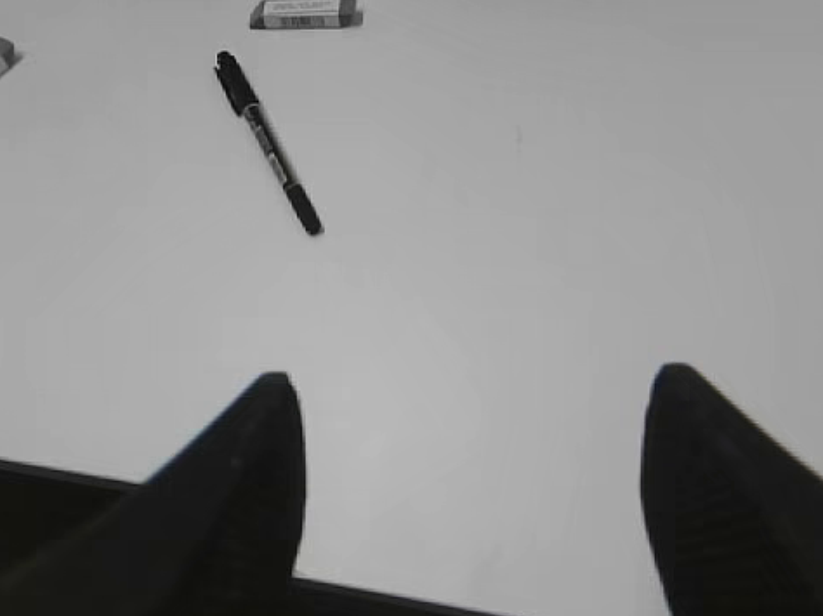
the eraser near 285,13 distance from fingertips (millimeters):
433
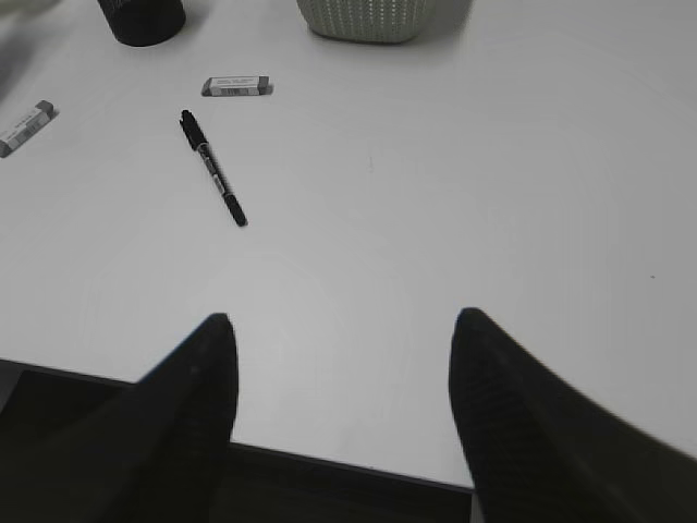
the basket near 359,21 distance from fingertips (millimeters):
445
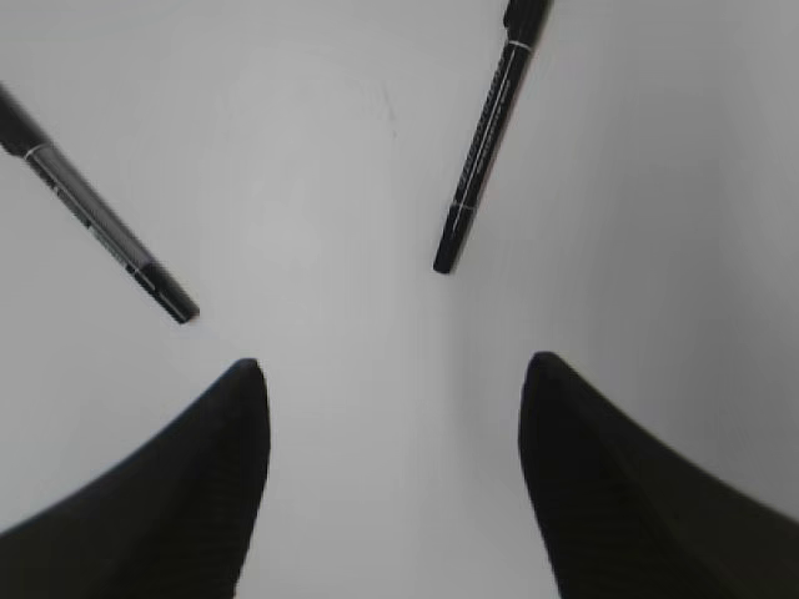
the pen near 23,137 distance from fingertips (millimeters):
210
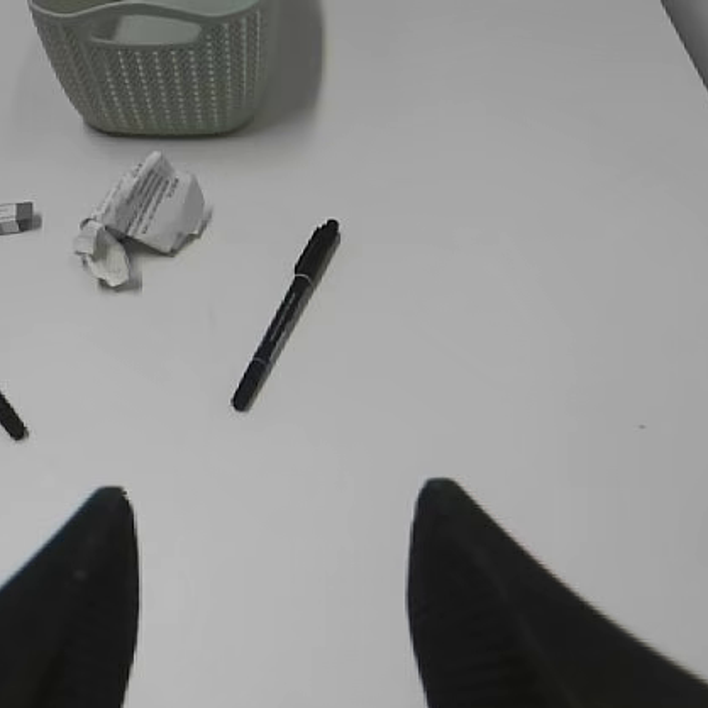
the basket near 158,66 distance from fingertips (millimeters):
422
